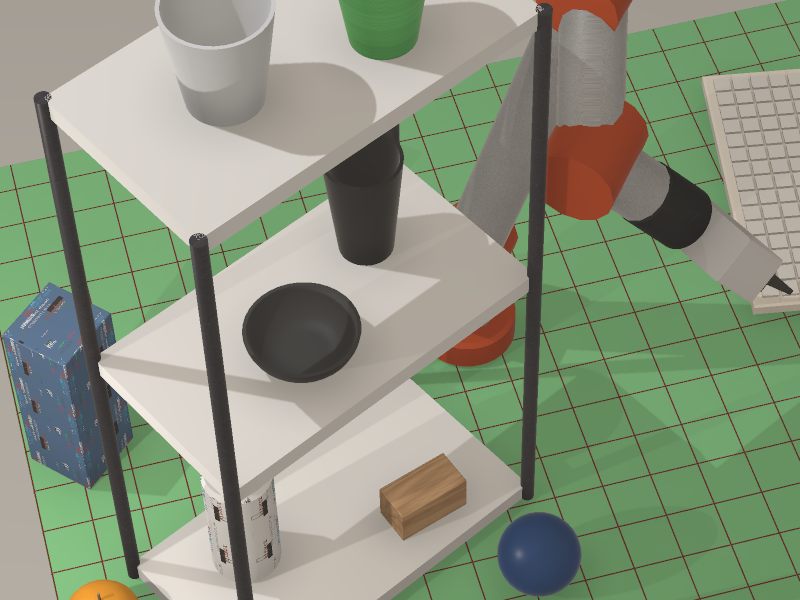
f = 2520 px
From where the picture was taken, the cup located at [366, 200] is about six feet away.
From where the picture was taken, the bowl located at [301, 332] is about seven feet away.
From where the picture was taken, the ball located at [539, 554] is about seven feet away.
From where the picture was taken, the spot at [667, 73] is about nine feet away.
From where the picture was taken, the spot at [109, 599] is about seven feet away.
